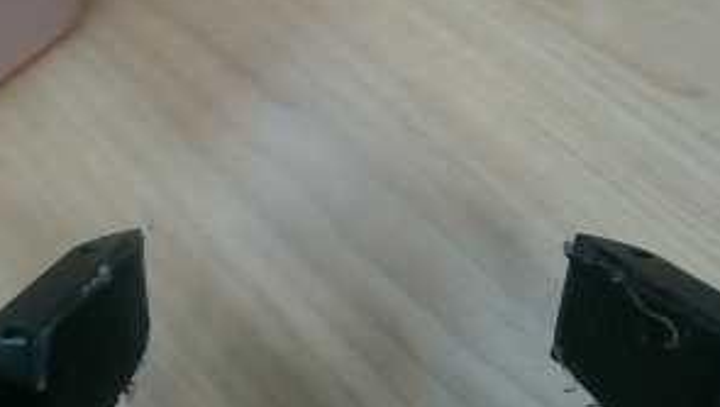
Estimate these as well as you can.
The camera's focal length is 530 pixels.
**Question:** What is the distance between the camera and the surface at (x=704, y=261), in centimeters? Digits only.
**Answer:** 16.0

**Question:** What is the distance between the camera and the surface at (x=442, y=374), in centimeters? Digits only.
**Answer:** 13.4

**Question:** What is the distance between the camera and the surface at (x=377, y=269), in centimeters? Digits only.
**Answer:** 14.0

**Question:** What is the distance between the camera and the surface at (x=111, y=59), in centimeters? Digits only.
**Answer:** 14.7

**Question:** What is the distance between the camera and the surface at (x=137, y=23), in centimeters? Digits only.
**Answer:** 15.3

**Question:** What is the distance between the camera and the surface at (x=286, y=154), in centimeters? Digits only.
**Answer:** 14.7

